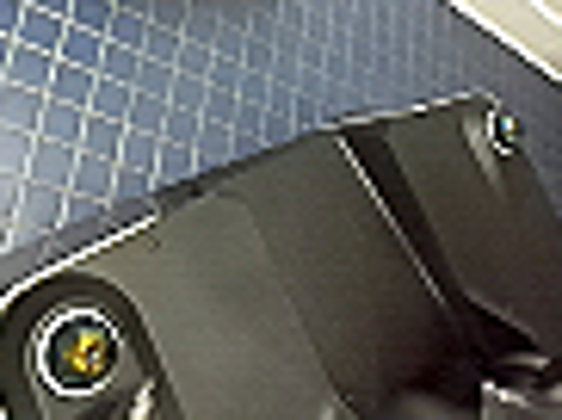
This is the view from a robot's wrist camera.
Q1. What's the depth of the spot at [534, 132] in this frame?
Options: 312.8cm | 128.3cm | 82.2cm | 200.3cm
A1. 128.3cm

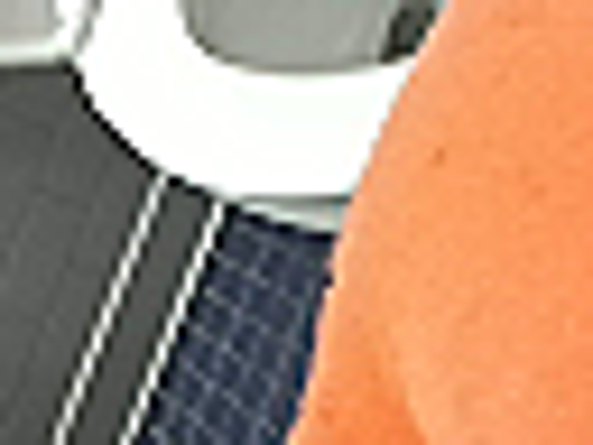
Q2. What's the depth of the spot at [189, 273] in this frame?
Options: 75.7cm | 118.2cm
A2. 118.2cm

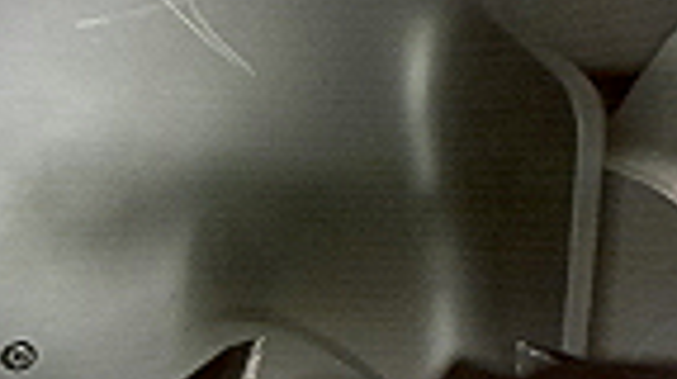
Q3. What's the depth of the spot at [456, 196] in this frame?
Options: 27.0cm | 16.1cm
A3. 16.1cm

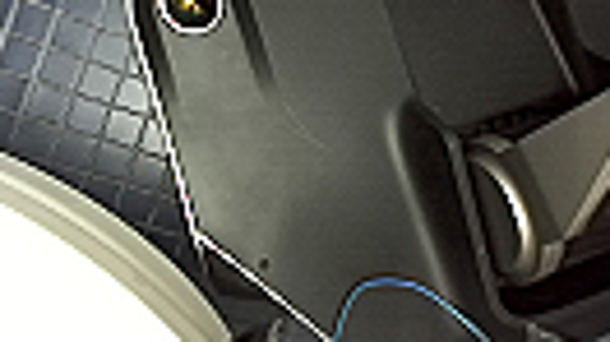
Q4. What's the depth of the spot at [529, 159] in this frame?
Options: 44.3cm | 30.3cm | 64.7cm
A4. 30.3cm

